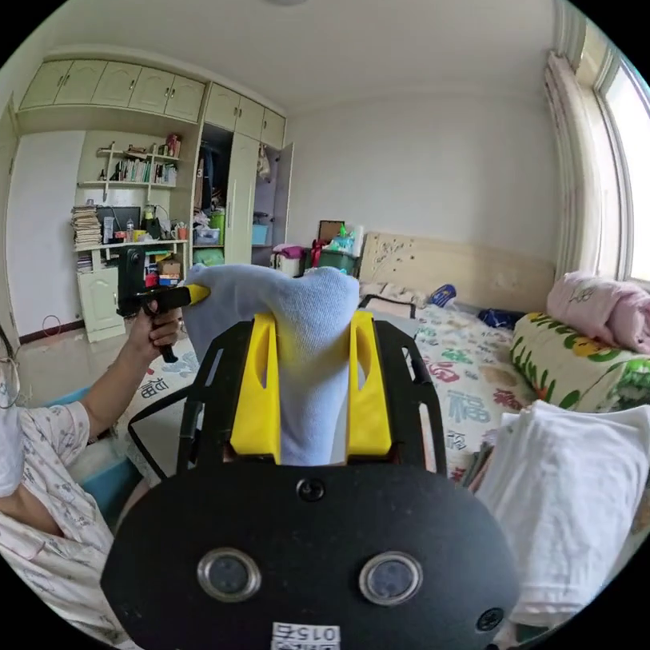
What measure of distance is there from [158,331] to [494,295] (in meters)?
2.979

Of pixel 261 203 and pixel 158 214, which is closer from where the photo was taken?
pixel 158 214

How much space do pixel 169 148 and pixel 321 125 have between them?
239.5cm

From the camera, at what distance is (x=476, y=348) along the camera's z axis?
1311mm

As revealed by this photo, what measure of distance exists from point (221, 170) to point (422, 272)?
3.189 metres

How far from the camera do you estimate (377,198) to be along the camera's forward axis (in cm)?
274.6

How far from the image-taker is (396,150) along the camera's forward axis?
2426 millimetres

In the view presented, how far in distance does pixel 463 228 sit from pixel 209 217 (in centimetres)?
345.6

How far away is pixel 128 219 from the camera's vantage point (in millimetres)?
2003

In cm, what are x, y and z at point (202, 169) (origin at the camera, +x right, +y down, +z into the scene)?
(-166.9, -214.2, 237.0)

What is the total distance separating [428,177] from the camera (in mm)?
2346

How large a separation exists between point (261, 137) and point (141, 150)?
189.5 cm

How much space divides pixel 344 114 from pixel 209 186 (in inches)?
92.73

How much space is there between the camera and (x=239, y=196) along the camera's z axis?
2.896m

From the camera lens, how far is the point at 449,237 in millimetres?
2429

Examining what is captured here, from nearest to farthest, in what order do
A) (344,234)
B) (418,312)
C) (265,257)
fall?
(418,312) < (344,234) < (265,257)

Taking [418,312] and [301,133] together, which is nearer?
[418,312]

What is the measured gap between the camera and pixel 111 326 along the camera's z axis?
74.48 inches

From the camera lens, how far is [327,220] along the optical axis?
3167 millimetres

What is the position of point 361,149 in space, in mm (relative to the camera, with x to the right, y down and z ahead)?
(564, -2501, 2641)

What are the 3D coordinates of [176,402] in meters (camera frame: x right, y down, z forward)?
(-0.466, 0.250, 0.597)

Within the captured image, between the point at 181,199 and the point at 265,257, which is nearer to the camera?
the point at 181,199

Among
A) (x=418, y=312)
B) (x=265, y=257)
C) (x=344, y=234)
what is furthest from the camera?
(x=265, y=257)
